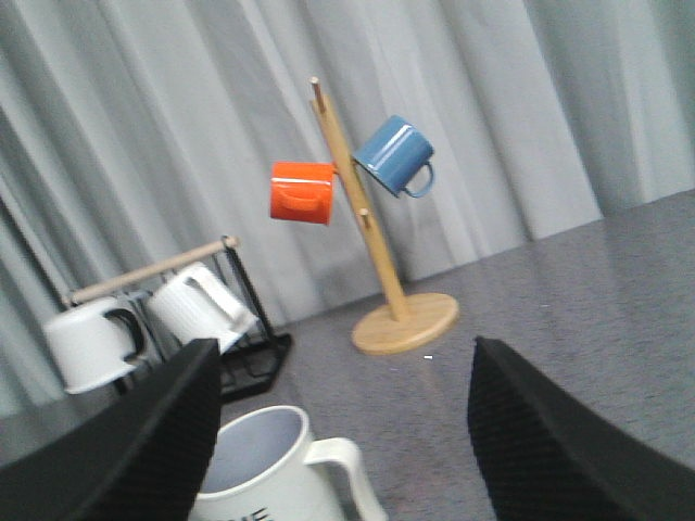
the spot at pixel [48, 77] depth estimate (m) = 0.767
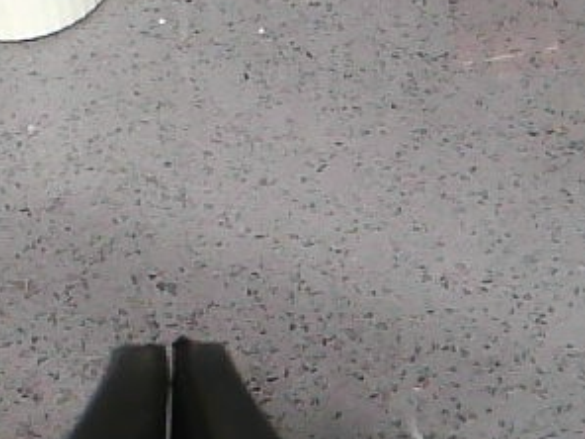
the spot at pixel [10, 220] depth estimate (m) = 0.312
